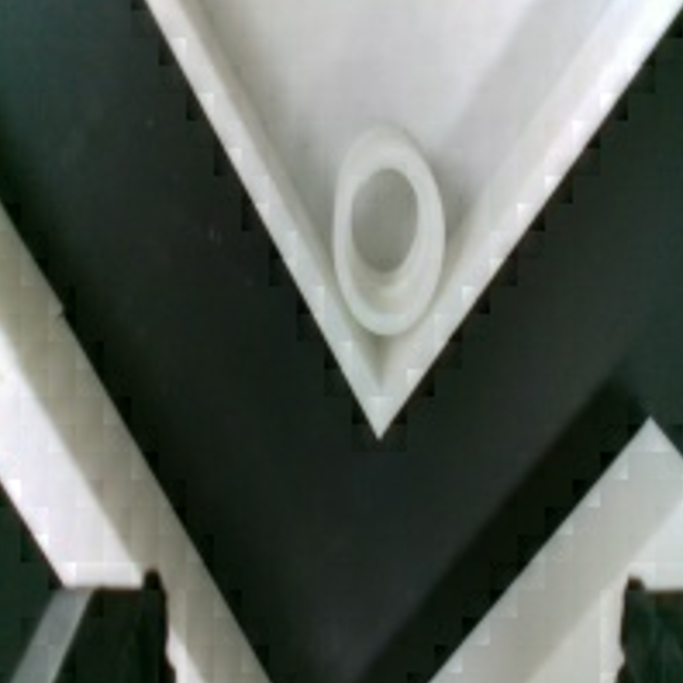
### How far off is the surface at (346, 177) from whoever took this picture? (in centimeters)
Estimated at 16 centimeters.

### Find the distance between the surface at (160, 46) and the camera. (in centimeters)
17 centimeters, roughly.

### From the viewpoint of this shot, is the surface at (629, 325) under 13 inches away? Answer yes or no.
yes

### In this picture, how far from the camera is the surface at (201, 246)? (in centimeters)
Looks like 19 centimeters.

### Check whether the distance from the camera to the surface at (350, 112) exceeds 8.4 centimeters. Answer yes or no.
yes

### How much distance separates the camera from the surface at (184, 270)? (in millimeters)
Approximately 187 millimeters.

